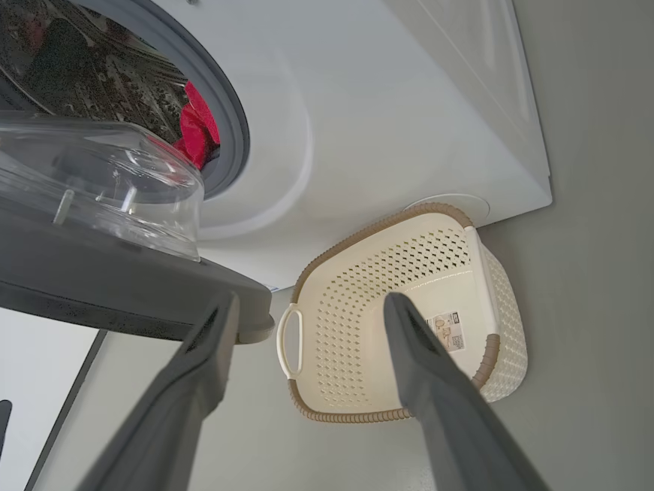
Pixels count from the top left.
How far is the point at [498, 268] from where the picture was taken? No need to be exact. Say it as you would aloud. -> Forty centimetres
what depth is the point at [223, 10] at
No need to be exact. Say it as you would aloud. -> Twenty-seven centimetres
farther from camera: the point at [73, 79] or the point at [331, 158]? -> The point at [73, 79]
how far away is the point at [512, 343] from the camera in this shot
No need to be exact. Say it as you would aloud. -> Thirty-six centimetres
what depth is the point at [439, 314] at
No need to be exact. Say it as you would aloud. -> Fifty-three centimetres
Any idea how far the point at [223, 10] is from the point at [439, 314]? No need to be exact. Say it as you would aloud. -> Forty-four centimetres
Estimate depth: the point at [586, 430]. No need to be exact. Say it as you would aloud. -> Thirty-eight centimetres
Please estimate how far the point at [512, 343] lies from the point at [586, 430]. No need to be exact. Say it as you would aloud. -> Twelve centimetres
